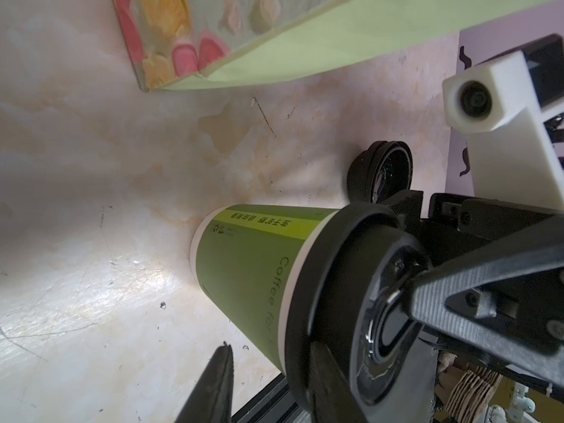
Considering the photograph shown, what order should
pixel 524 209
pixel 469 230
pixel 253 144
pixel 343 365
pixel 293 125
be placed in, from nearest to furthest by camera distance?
pixel 343 365 → pixel 524 209 → pixel 469 230 → pixel 253 144 → pixel 293 125

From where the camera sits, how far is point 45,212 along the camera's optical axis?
0.393ft

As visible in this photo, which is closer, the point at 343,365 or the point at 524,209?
the point at 343,365

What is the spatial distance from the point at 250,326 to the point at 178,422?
0.061 meters

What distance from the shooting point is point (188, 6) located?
3.69 inches

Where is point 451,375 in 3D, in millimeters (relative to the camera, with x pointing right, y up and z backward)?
(455, -413, -752)

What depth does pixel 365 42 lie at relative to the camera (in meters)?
0.090

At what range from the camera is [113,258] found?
143mm

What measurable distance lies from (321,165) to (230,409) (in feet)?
0.700

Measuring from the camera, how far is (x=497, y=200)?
6.61 inches

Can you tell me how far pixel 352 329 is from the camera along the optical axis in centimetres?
9.2

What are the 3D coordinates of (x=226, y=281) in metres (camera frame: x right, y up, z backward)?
(-0.028, -0.033, -0.137)

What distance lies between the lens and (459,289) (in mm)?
116

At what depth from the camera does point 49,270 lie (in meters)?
0.124

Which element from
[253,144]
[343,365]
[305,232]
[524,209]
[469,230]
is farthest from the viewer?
[253,144]

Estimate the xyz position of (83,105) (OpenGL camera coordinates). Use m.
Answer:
(-0.096, 0.048, -0.125)

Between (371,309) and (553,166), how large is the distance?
0.427 feet

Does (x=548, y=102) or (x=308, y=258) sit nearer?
(x=308, y=258)

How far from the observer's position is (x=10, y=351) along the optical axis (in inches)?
4.63

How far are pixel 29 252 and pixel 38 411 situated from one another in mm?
77

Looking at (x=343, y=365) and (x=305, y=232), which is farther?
(x=305, y=232)

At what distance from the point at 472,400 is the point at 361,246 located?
0.865m

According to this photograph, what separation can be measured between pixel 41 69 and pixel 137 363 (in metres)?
0.155
